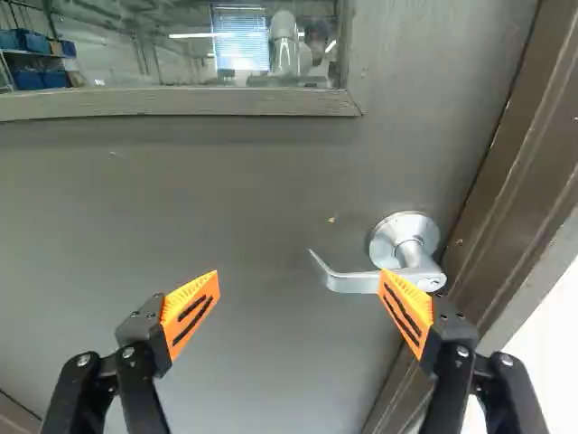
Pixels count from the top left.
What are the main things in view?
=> Grey door, lever handle, window, door frame, gripper fingers, blue containers
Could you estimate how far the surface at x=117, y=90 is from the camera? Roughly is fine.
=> approximately 19 cm
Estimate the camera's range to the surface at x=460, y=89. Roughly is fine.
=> approximately 19 cm
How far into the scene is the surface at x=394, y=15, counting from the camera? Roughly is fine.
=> approximately 17 cm
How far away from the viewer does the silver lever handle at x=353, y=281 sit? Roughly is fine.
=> approximately 22 cm
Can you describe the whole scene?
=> A gripper with two orange-tipped fingers is in front of a grey door, with one finger by a silver lever handle. The door has a window near the top, and blue containers on shelves can be seen in it. A brown door frame runs along the right side.
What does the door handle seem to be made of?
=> It seems to be made of metal.
